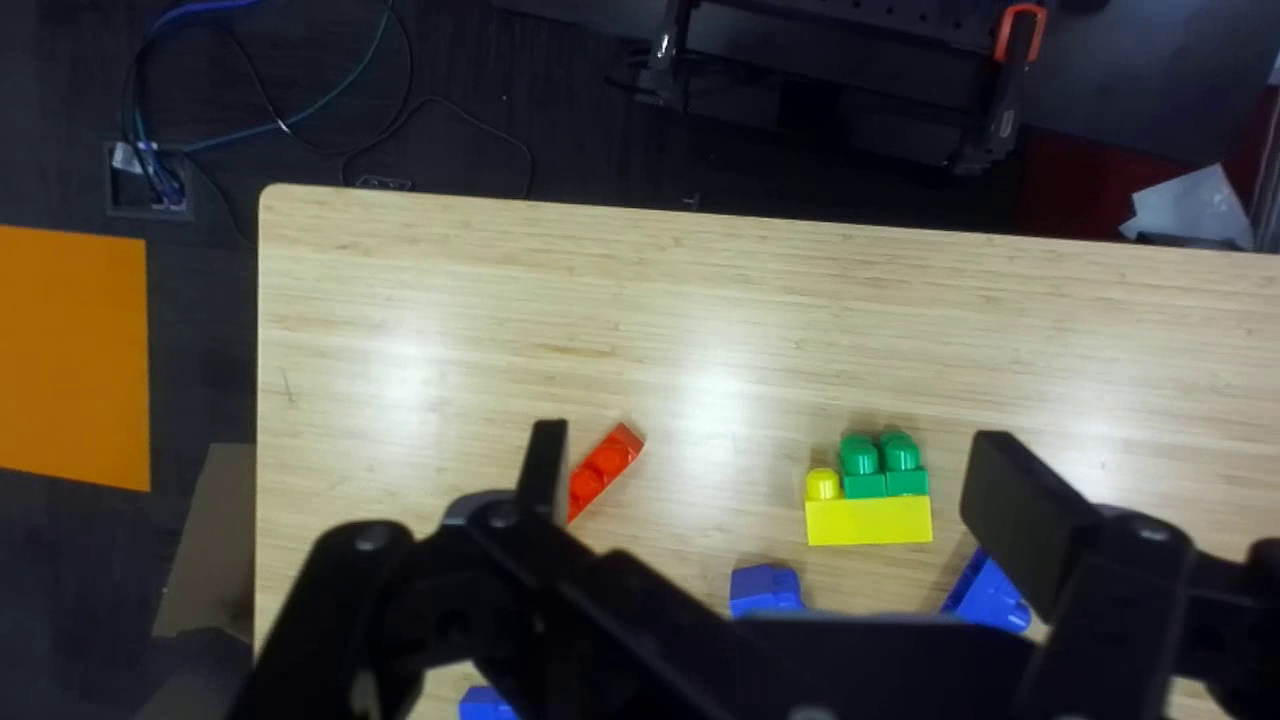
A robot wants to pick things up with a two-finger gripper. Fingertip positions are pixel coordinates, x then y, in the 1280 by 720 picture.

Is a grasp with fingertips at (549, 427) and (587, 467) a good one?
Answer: No

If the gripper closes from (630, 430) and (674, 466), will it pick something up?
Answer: No

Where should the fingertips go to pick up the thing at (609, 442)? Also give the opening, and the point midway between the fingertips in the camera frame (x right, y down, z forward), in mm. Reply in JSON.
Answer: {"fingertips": [[590, 437], [631, 476]], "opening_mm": 51, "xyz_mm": [-27, 86, 674]}

